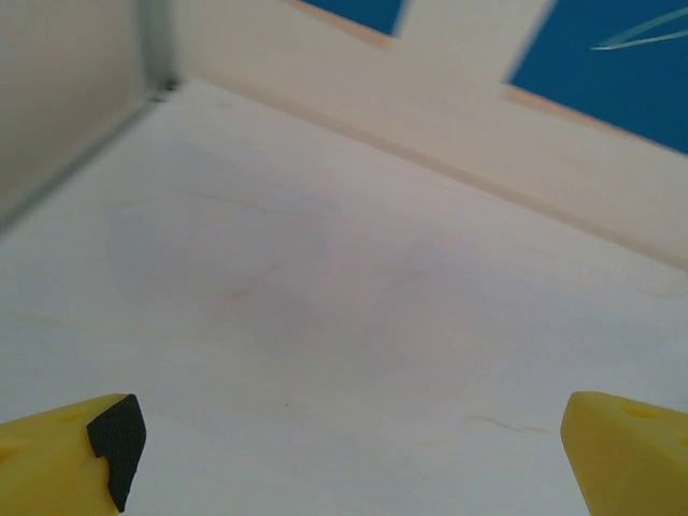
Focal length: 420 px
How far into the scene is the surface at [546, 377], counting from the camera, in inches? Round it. Depth: 15 inches.
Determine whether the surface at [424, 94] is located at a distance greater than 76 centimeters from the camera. Nope
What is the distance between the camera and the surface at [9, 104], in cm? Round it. I'd estimate 36 centimeters.
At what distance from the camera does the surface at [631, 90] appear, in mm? It's about 409 millimeters away.
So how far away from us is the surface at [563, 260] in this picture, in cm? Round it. It's about 48 centimeters away.
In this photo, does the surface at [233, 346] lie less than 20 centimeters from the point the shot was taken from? Nope
